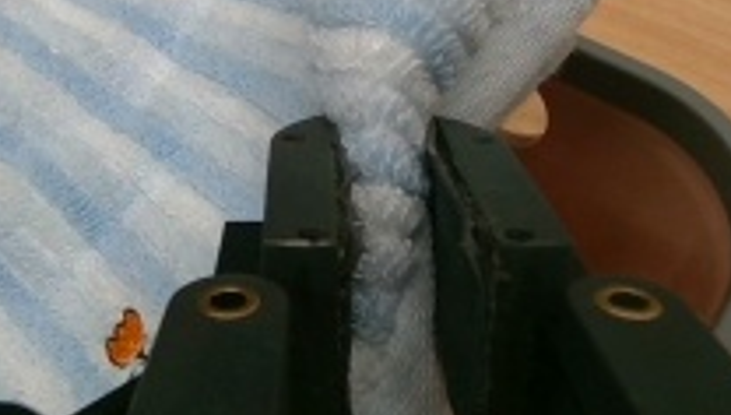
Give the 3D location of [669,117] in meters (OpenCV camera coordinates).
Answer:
(0.061, -0.018, 0.157)

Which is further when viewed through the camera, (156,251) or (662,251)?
(662,251)

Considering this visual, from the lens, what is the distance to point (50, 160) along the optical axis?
126mm

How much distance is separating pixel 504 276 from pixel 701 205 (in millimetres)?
97

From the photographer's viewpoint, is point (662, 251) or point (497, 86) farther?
point (662, 251)

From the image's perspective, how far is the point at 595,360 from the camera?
0.07 m

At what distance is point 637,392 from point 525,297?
18 millimetres

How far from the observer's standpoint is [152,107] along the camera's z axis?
0.433 ft

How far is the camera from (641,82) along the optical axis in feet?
0.52

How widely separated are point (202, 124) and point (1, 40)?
56 mm

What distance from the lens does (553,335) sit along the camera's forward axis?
7.4cm

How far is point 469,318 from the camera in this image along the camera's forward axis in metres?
0.08

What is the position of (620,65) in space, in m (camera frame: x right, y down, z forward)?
(0.053, -0.030, 0.160)

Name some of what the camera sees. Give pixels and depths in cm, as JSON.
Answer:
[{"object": "towel", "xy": [8, 149], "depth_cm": 12.8}]

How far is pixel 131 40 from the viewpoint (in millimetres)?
147

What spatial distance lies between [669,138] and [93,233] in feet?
0.37

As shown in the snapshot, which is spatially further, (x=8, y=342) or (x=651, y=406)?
(x=8, y=342)

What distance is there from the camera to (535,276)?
7.6cm
